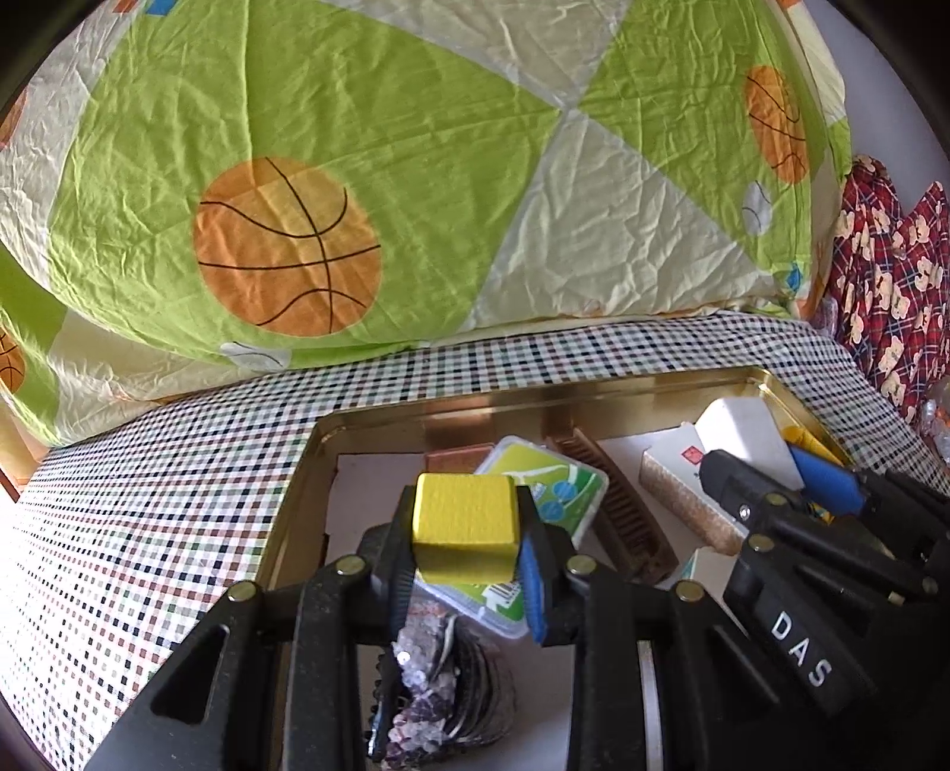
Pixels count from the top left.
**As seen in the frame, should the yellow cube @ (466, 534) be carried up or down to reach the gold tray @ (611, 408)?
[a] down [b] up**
b

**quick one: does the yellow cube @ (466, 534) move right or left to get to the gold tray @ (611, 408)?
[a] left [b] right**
b

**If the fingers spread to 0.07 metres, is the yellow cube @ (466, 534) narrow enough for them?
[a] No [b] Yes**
b

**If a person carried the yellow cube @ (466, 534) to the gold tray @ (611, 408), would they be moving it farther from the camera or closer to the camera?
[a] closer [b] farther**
b

